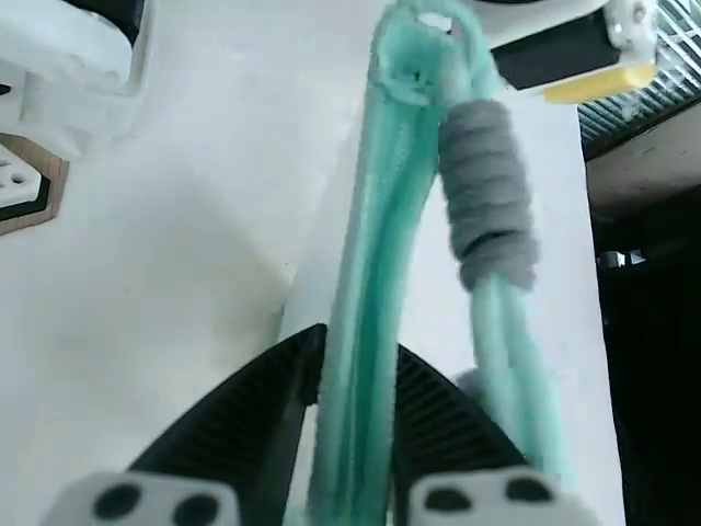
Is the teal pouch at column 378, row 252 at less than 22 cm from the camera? yes
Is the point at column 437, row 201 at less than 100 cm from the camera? yes
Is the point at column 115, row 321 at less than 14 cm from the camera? no
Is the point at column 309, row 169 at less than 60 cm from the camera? yes
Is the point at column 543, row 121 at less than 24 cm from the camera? no
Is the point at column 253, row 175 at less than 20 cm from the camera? no
